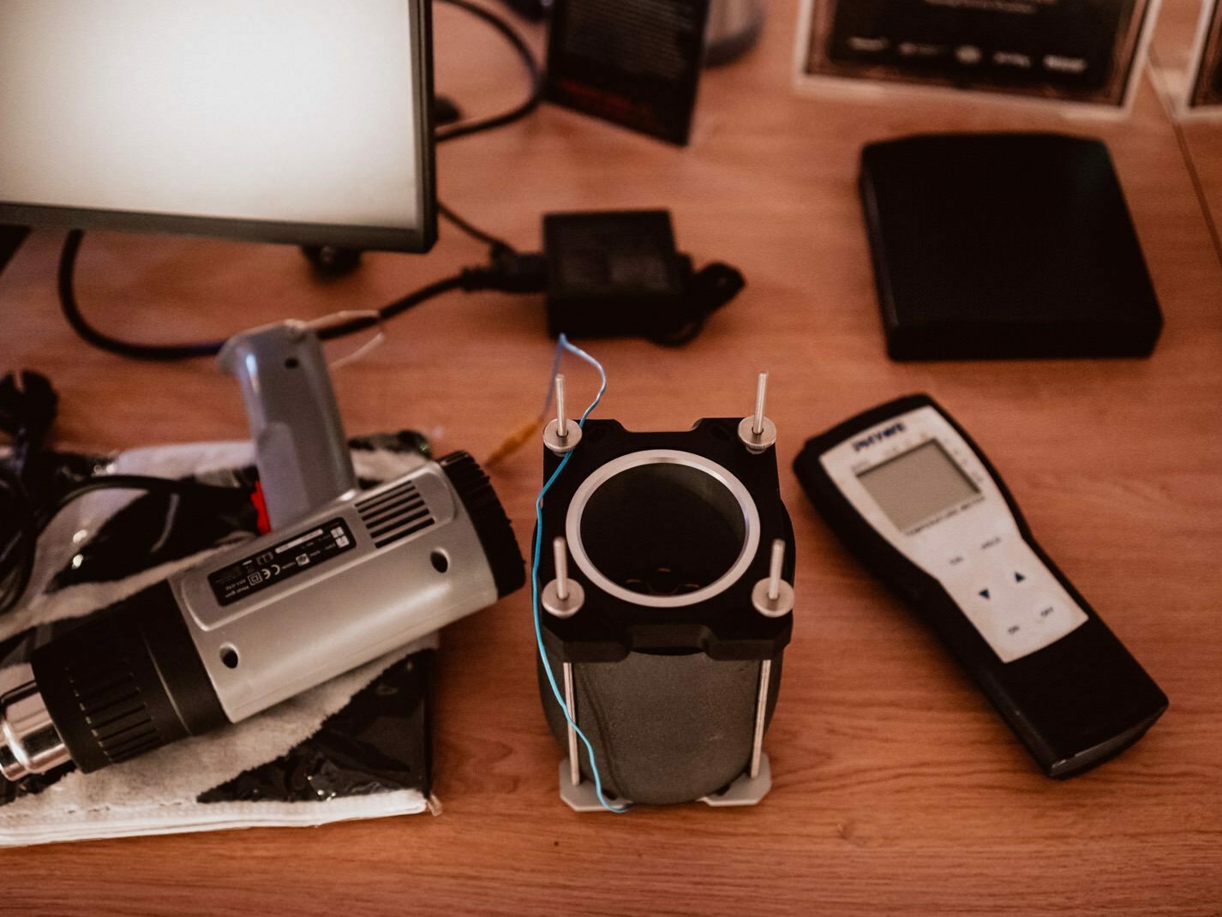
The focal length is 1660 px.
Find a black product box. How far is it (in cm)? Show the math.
Location: (1005, 250)
Edge pixels: (860, 191), (1159, 309)
Size in the image = √((1159 − 860)² + (309 − 191)²) = 321 px
True size ≈ 17.6 cm
Depth = focal length × true size / size in the image = 1660 × 17.6 / 321 = 91.0 cm
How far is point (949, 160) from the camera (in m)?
0.948
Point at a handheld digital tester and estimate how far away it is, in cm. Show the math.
Location: (980, 579)
Edge pixels: (845, 424), (1122, 746)
Size in the image = √((1122 − 845)² + (746 − 424)²) = 425 px
True size ≈ 20.2 cm
Depth = focal length × true size / size in the image = 1660 × 20.2 / 425 = 78.9 cm
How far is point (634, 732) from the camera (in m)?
0.685
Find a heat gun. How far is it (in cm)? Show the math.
Location: (266, 584)
Edge pixels: (0, 766), (469, 456)
Size in the image = √((469 − 0)² + (766 − 456)²) = 562 px
True size ≈ 25.3 cm
Depth = focal length × true size / size in the image = 1660 × 25.3 / 562 = 74.7 cm
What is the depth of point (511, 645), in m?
0.797
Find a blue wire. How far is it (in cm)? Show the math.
Location: (537, 546)
Edge pixels: (560, 336), (603, 806)
Size in the image = √((603 − 560)² + (806 − 336)²) = 472 px
True size ≈ 19.4 cm
Depth = focal length × true size / size in the image = 1660 × 19.4 / 472 = 68.2 cm
